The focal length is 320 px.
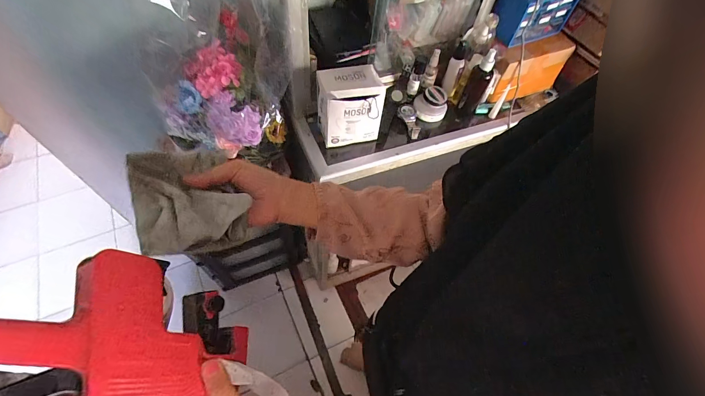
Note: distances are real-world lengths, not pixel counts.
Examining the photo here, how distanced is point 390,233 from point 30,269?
180.0cm

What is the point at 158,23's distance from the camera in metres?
0.723

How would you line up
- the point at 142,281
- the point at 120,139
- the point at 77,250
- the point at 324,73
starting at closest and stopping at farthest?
the point at 142,281 < the point at 324,73 < the point at 120,139 < the point at 77,250

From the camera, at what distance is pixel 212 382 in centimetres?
28.0

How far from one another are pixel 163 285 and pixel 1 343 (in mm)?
99

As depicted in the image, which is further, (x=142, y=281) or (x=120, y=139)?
(x=120, y=139)

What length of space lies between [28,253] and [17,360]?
5.763 feet

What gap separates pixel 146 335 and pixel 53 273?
166.5 cm

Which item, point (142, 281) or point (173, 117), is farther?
point (173, 117)

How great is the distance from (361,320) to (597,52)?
4.086 feet

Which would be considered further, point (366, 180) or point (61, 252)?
point (61, 252)

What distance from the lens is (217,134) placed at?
69.3 cm

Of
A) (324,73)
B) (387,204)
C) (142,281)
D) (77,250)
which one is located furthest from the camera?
(77,250)

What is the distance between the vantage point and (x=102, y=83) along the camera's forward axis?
2.747 ft

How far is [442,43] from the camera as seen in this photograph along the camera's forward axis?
818mm

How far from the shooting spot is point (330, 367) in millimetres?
1289

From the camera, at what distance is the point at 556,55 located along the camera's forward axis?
80.6cm

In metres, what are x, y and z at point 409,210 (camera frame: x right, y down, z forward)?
(0.076, 0.017, 0.431)

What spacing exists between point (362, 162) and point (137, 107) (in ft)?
2.188

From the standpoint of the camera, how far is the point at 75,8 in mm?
699

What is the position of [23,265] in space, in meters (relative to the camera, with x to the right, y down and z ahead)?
(-1.441, 0.296, 1.423)

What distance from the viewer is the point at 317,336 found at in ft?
4.389

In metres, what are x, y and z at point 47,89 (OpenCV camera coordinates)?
(-0.766, -0.273, 0.817)
